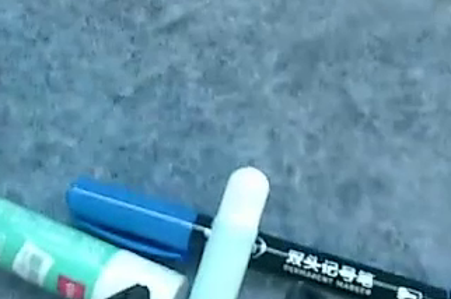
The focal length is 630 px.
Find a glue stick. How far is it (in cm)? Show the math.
Pixel: (34, 253)
Edge pixels: (37, 285), (65, 226)
Apparent span = sqrt((65 - 37)^2 + (285 - 226)^2) = 65 px
True span ≈ 1.9 cm
Depth = focal length * true span / apparent span = 630 * 1.9 / 65 = 18.4 cm
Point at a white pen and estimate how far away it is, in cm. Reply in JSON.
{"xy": [202, 298], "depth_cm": 16.9}
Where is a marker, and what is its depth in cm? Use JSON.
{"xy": [293, 261], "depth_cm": 17.3}
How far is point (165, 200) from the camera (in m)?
0.19
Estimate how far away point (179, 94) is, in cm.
19.0
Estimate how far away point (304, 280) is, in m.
0.17
